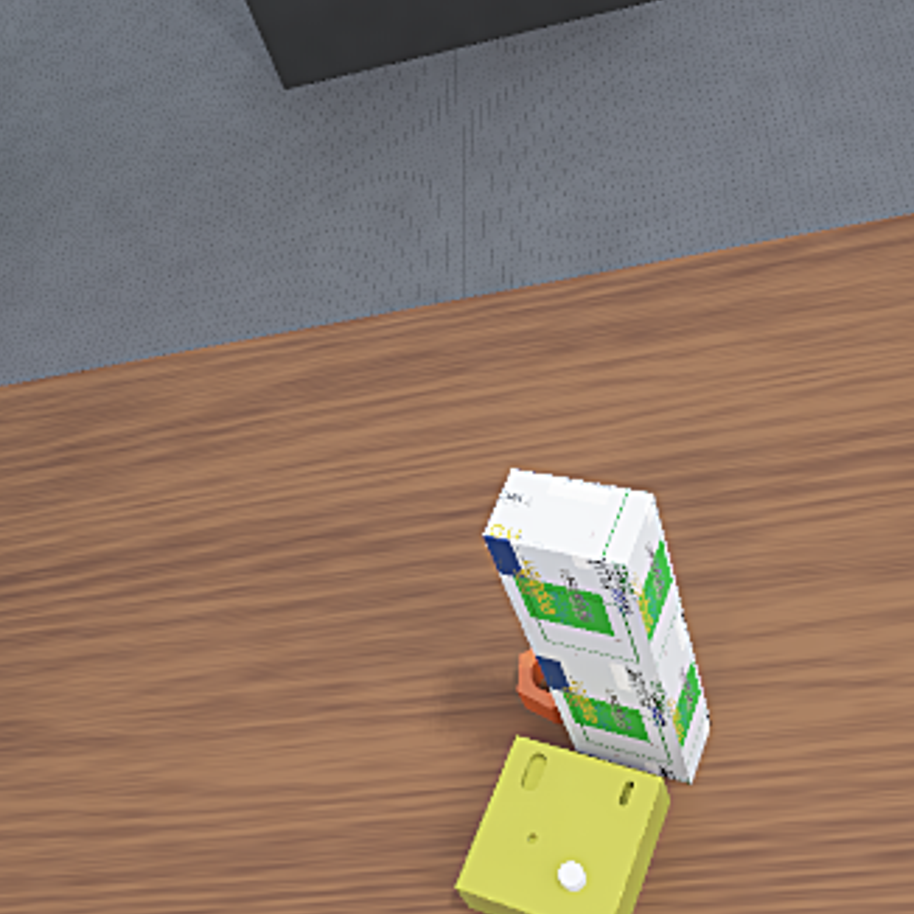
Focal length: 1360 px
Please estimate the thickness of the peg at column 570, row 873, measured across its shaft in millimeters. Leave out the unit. 12
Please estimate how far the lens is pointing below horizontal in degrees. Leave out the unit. 50
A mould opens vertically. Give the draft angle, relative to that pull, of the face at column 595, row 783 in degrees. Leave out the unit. 90
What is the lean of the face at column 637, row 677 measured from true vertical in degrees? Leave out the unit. 0
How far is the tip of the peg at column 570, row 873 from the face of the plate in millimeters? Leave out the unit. 8
